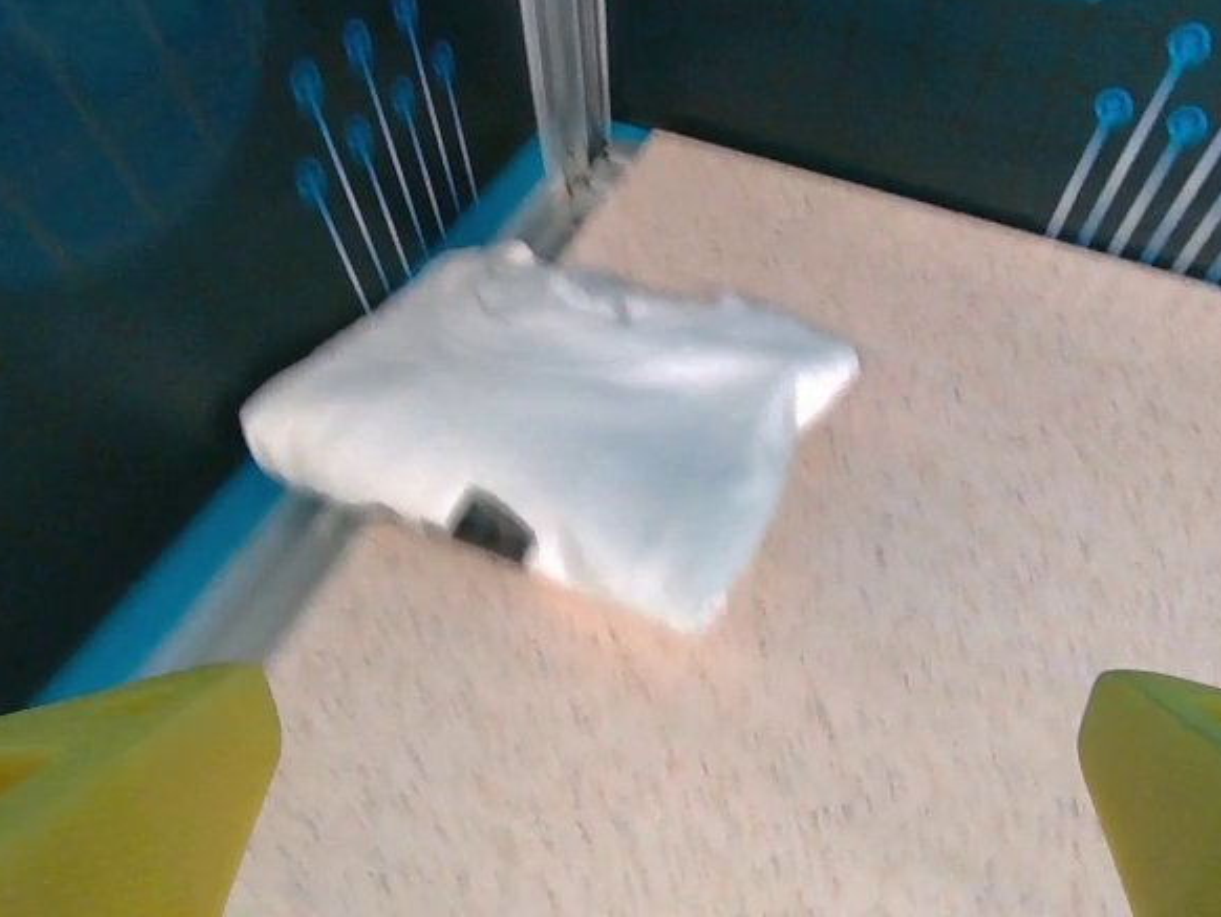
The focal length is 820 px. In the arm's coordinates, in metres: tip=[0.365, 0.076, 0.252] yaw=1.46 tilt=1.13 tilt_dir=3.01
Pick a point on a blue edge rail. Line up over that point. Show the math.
Blue edge rail: pixel (185, 582)
Going straight down, the gripper lands: below the image
Gap right in the image ~ -0.214 m
Gap up in the image ~ 0.131 m
Image right, in the arm's axes = (cos(yaw), sin(yaw)) = (cos(1.46), sin(1.46)) = (0.111, 0.994)
Image up, in the arm's axes = (-sin(yaw), cos(yaw)) = (-0.994, 0.111)
Move = gap right * image right + gap up * image up = -0.214 * (0.111, 0.994) + 0.131 * (-0.994, 0.111) = (-0.154, -0.198) m
New position = tip + move = (0.365, 0.076) + (-0.154, -0.198) = (0.211, -0.122) m
Length of the move = sqrt((-0.154)**2 + (-0.198)**2) = 0.251 m
Lined up before moving (within 0.02 m)? 0.251 >= 0.02, so no
